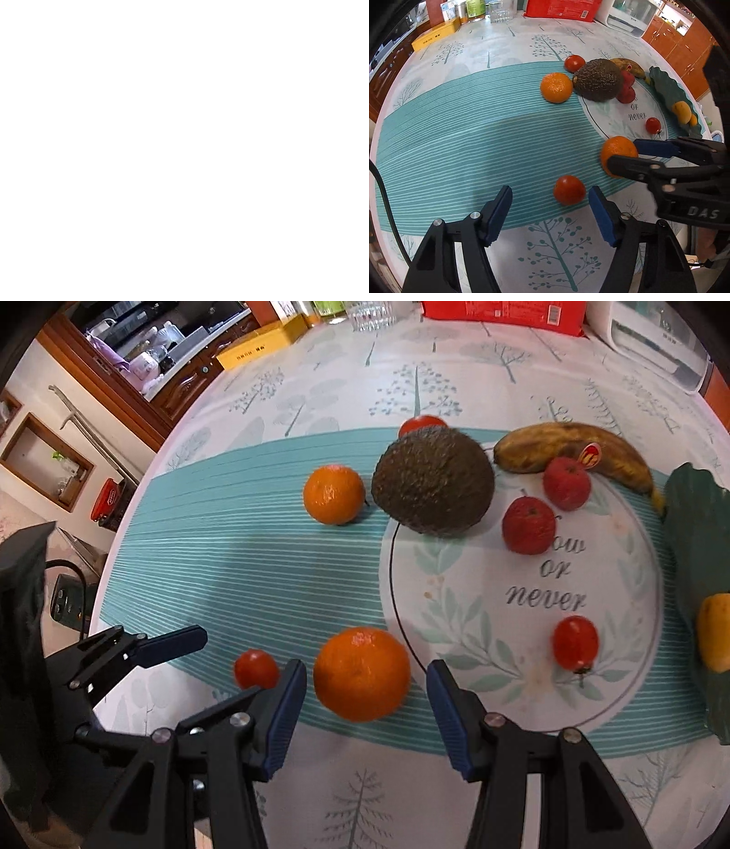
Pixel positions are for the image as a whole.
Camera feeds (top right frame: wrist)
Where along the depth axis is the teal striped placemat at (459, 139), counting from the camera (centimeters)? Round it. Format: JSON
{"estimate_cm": 14}
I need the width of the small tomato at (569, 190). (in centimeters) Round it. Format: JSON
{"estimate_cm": 3}
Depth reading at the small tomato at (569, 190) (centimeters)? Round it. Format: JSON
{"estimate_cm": 12}
